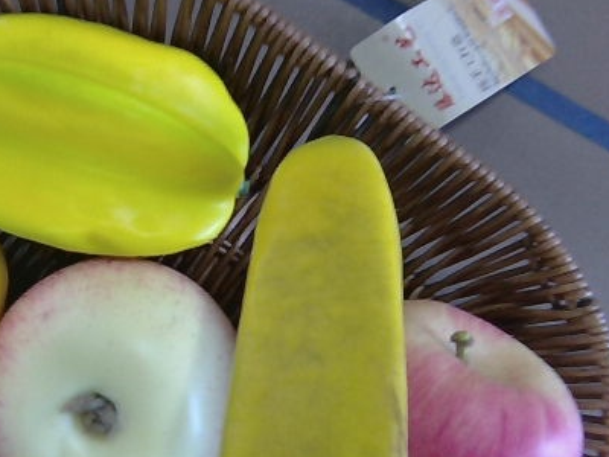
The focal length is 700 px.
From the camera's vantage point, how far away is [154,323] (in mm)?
187

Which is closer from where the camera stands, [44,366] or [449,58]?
[44,366]

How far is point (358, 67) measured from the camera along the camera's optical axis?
271 mm

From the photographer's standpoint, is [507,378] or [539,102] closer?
[507,378]

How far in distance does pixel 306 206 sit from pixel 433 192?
0.10m

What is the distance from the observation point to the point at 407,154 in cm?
23.7

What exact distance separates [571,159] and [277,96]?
0.12 m

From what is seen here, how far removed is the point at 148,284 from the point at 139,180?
0.099 feet

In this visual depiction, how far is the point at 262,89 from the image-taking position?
239 millimetres

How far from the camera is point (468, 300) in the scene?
26.2cm

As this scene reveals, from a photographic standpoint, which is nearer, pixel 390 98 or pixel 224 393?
pixel 224 393

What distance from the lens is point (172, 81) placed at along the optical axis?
0.21 metres

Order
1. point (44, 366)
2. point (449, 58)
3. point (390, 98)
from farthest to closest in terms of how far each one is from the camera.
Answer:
point (449, 58) → point (390, 98) → point (44, 366)

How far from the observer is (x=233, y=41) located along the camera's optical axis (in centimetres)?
23.1

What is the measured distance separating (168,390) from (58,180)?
0.07 metres

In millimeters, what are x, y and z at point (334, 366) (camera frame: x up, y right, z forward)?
(-25, 5, 126)

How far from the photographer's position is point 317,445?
4.70 inches

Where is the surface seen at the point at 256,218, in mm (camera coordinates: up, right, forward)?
(4, -18, 261)

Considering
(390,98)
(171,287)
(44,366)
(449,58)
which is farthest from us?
(449,58)

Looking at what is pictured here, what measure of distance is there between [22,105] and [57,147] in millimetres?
14

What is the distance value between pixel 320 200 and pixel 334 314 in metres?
0.03

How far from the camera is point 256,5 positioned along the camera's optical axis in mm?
224

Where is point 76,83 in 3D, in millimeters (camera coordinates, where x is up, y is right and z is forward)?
(40, -63, 193)
